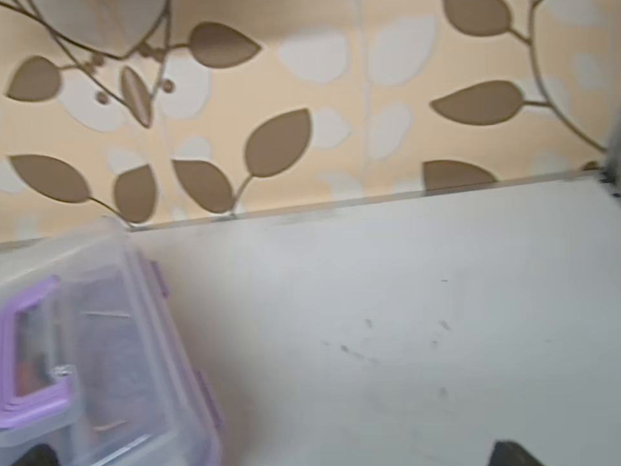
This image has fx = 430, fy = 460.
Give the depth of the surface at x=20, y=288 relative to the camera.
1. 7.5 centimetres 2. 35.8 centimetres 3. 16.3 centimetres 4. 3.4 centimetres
2
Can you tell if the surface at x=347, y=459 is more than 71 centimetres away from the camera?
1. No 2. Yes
1
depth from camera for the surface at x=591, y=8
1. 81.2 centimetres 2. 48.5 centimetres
2
